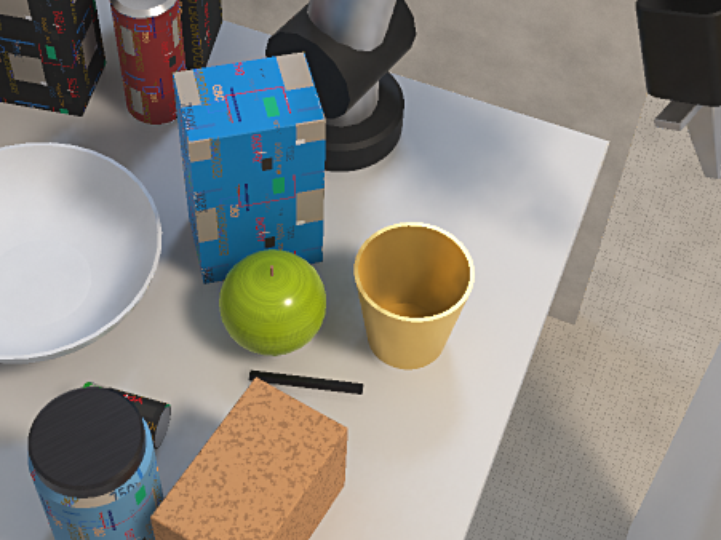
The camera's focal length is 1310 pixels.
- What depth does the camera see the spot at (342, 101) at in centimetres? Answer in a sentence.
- The camera depth at the spot at (342, 101) is 100.4 cm.
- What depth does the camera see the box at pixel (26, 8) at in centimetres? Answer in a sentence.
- The camera depth at the box at pixel (26, 8) is 101.1 cm.
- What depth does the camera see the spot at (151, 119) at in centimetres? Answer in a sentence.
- The camera depth at the spot at (151, 119) is 109.4 cm.
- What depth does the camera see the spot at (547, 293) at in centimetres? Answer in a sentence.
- The camera depth at the spot at (547, 293) is 102.2 cm.
